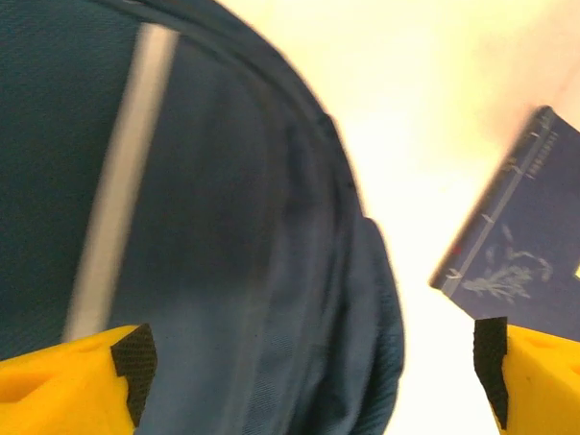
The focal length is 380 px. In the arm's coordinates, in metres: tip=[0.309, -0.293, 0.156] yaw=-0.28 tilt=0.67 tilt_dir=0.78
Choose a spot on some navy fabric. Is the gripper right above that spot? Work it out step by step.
Navy fabric: at (221, 262)
Where the gripper would land: (258, 310)
Error right in the picture ≈ -0.015 m
Error up in the picture ≈ 0.020 m
Picture right, in the arm's axes = (cos(yaw), sin(yaw)) = (cos(-0.28), sin(-0.28)) = (0.961, -0.276)
Picture up, in the arm's axes = (-sin(yaw), cos(yaw)) = (0.276, 0.961)
Move = error right · picture right + error up · picture up = -0.015 · (0.961, -0.276) + 0.020 · (0.276, 0.961) = (-0.009, 0.023) m
Target = tip + move = (0.309, -0.293) + (-0.009, 0.023) = (0.300, -0.270) m
Distance to move = √((-0.009)² + 0.023²) = 0.025 m
Lined up (within 0.02 m)? 0.025 ≥ 0.02, so no
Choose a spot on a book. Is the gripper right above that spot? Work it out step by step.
Book: at (547, 243)
Where the gripper would land: (258, 310)
Error right in the picture ≈ 0.235 m
Error up in the picture ≈ 0.027 m
Picture right, in the arm's axes = (cos(yaw), sin(yaw)) = (cos(-0.28), sin(-0.28)) = (0.961, -0.276)
Picture up, in the arm's axes = (-sin(yaw), cos(yaw)) = (0.276, 0.961)
Move = error right · picture right + error up · picture up = 0.235 · (0.961, -0.276) + 0.027 · (0.276, 0.961) = (0.233, -0.039) m
Target = tip + move = (0.309, -0.293) + (0.233, -0.039) = (0.542, -0.332) m
Distance to move = √(0.233² + (-0.039)²) = 0.236 m
Lined up (within 0.02 m)? 0.236 ≥ 0.02, so no
